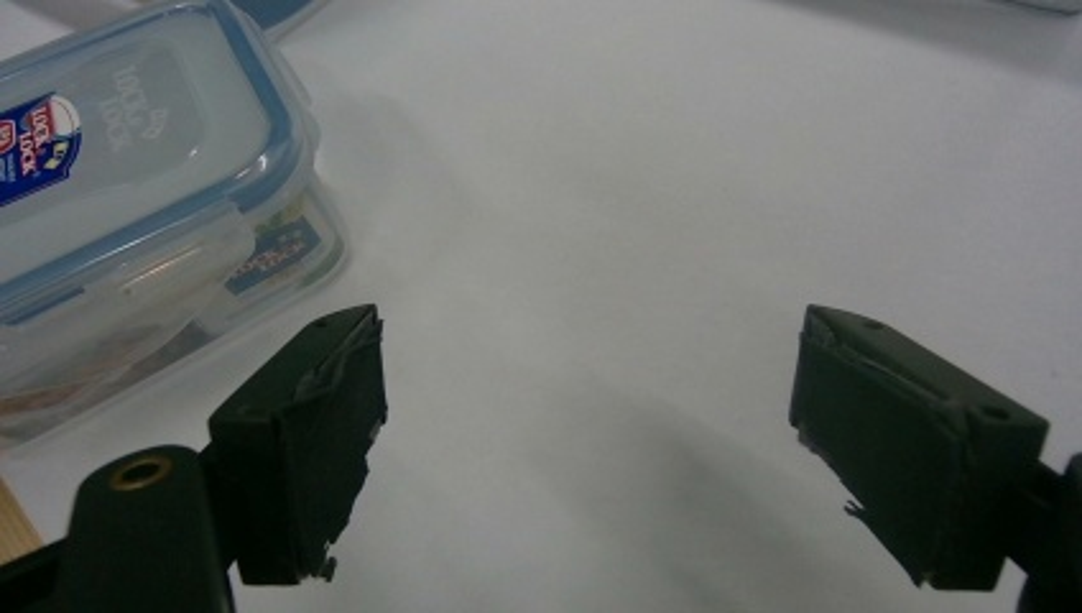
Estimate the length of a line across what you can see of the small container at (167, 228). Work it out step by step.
Real span ~ 9.4 cm
Edges: (67, 40), (183, 354)
Span in pixels = sqrt((183 - 67)**2 + (354 - 40)**2) = 335 px
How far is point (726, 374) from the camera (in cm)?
14.0
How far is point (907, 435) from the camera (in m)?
0.069
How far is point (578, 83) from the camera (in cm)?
20.2
